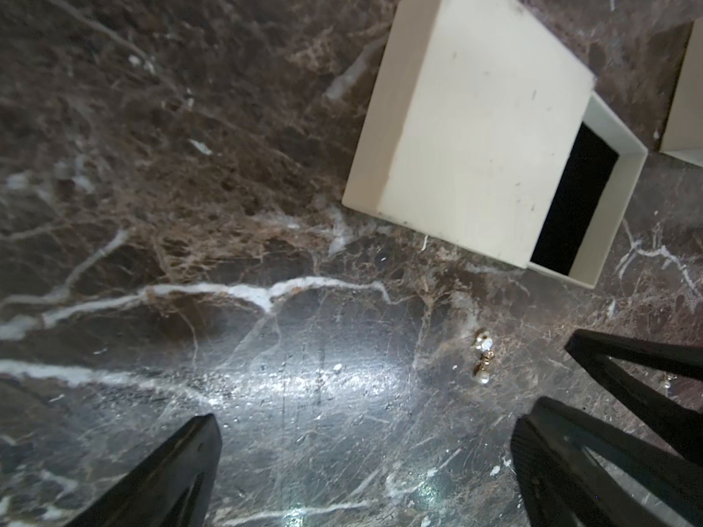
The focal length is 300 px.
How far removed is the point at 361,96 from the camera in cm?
12.3

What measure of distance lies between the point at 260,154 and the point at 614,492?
13.4cm

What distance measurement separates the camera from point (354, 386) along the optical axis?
0.155 metres

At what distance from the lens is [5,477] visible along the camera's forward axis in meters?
0.109

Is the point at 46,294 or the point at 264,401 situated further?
the point at 264,401

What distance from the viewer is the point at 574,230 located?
0.164m

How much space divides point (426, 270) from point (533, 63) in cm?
9.1

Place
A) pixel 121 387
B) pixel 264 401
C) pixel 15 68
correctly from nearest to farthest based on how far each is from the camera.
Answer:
pixel 15 68
pixel 121 387
pixel 264 401

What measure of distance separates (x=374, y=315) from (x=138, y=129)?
4.53 inches

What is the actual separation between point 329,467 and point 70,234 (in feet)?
0.488

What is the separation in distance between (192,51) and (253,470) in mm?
163

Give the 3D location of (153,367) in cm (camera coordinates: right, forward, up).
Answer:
(-7.5, 11.8, -3.7)

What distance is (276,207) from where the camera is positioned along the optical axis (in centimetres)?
12.1

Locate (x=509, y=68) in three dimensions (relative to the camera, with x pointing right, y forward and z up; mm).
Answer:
(55, 103, 64)

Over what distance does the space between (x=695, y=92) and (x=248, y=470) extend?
0.341m

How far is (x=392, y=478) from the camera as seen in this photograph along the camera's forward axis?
7.16 inches

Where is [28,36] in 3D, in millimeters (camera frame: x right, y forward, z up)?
(-89, 87, 59)

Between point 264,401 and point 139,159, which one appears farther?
point 264,401

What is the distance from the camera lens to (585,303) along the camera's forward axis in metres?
0.217

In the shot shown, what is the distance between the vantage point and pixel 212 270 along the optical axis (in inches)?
4.65

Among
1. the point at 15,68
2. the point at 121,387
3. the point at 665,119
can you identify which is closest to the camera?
the point at 15,68

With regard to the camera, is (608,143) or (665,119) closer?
(608,143)

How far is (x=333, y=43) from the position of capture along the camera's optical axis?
0.115 metres
